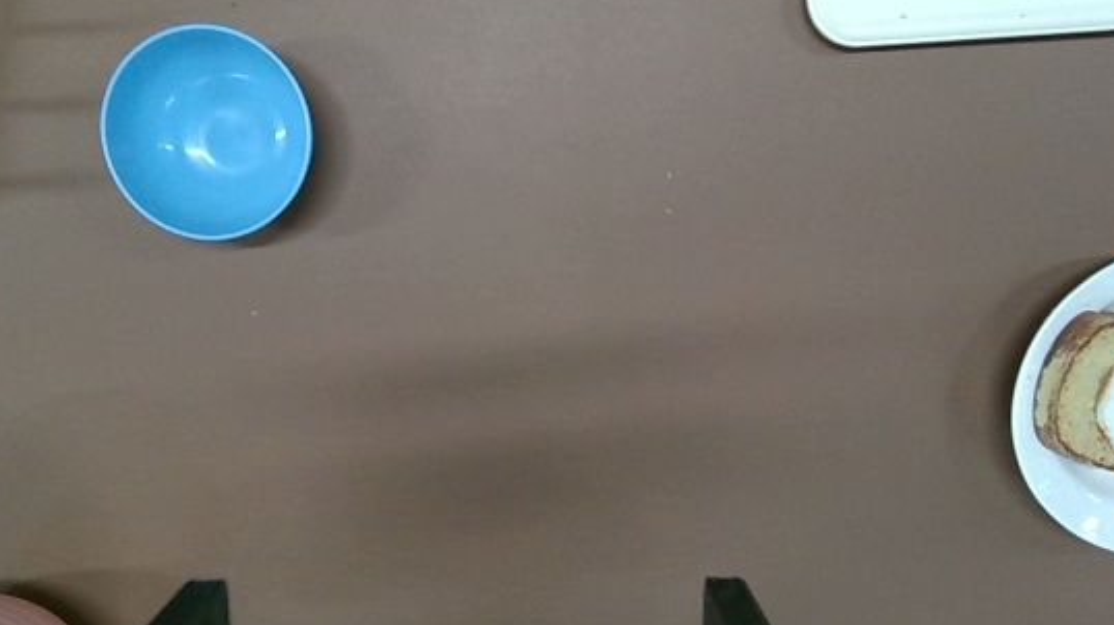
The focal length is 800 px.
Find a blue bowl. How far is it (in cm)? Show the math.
Position in the image: (208, 131)
Edge pixels: (207, 25), (207, 241)
Size in pixels = 241 − 25 = 216 px
True size ≈ 13.7 cm
Distance from the camera = focal length × true size / size in pixels = 800 × 13.7 / 216 = 50.7 cm
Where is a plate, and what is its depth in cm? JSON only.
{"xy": [1073, 489], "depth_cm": 56.2}
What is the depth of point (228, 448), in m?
0.59
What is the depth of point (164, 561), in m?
0.61
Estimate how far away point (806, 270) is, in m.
0.56
